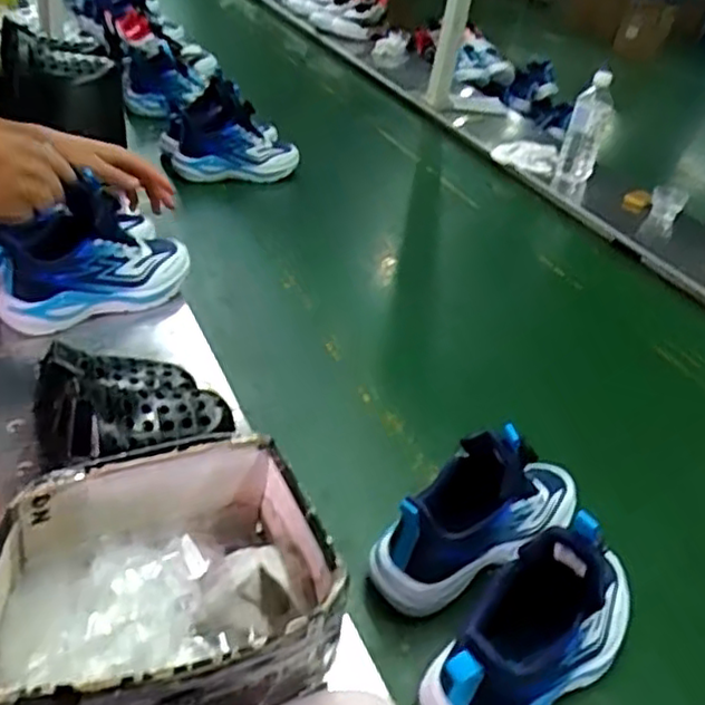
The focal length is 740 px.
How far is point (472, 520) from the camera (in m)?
0.610
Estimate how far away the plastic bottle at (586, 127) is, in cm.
148.0
